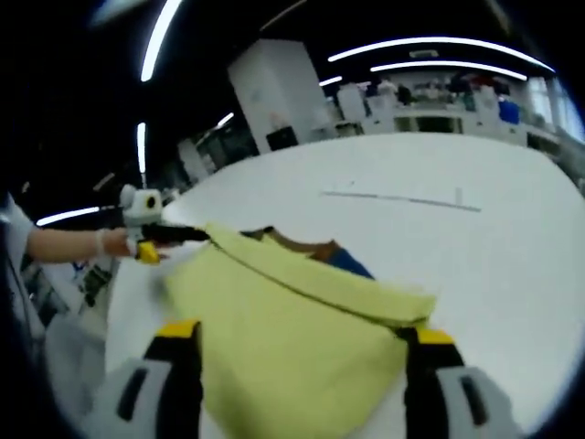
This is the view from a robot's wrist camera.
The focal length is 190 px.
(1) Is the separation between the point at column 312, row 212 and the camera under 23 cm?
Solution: No
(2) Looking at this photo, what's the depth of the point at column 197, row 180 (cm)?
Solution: Approx. 512.8 cm
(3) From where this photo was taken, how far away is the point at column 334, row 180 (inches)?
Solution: Approx. 16.2 in
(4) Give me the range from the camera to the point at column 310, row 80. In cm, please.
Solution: Approx. 248.8 cm
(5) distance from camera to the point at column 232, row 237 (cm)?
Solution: Approx. 30.3 cm
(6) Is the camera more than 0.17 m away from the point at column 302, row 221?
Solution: Yes
